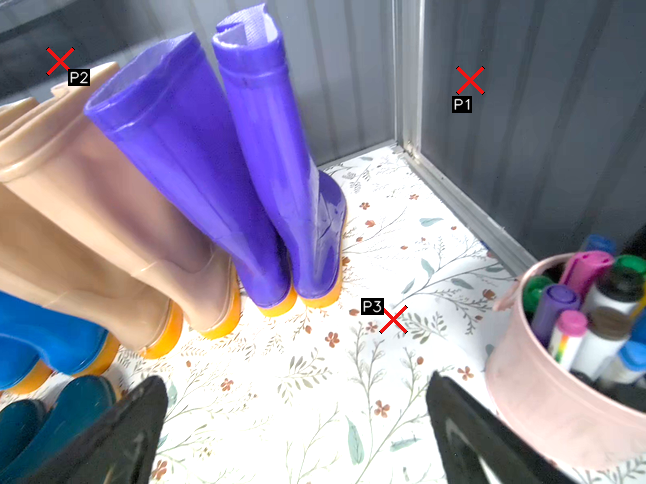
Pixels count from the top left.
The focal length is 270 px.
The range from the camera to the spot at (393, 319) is 12.5 inches.
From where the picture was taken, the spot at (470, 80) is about 14.7 inches away.
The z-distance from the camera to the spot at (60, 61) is 14.3 inches.
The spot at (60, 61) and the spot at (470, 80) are 22.9 inches apart.
